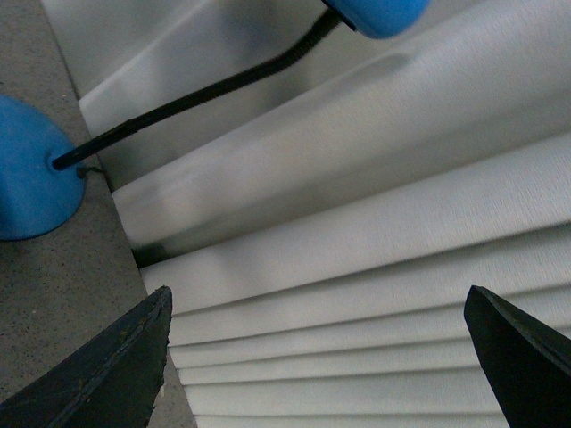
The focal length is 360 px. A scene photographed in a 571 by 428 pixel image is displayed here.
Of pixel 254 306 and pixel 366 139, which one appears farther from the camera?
pixel 254 306

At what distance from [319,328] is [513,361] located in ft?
0.771

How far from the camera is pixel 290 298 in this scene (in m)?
0.315

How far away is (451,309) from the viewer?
0.248 m

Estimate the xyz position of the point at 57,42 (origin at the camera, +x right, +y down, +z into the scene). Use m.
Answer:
(-0.271, -0.209, 0.418)

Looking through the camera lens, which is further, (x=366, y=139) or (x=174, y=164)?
(x=174, y=164)

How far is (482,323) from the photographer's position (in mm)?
93

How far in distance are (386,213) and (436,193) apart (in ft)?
0.122

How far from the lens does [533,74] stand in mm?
218

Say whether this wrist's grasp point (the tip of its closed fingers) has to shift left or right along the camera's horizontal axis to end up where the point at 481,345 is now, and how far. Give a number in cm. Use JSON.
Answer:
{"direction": "right", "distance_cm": 4.4}

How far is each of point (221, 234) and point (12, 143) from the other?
0.206m

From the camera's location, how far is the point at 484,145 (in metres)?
0.261

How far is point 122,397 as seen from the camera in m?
0.073

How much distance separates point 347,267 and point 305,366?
0.110 m

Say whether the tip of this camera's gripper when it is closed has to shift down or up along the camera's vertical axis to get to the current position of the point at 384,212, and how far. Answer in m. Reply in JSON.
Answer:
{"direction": "up", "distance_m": 0.027}

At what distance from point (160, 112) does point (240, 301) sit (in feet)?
0.615

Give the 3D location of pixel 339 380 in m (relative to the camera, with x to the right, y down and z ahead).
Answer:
(0.047, 0.143, 0.311)

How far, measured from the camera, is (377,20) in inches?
7.80

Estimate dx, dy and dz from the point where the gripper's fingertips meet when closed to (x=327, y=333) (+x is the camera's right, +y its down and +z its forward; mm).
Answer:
(28, 75, 202)

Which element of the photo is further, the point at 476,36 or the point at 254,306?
the point at 254,306

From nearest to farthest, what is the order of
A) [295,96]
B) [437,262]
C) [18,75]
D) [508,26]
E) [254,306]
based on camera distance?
[508,26]
[437,262]
[295,96]
[254,306]
[18,75]

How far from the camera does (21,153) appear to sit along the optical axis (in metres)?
0.316

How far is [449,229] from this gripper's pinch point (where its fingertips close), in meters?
0.168

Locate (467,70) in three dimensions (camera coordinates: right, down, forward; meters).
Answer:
(0.116, -0.095, 0.226)

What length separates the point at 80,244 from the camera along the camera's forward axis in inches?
14.39

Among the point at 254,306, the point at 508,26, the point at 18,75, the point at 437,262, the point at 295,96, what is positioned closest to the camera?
the point at 508,26

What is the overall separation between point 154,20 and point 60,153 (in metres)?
0.185
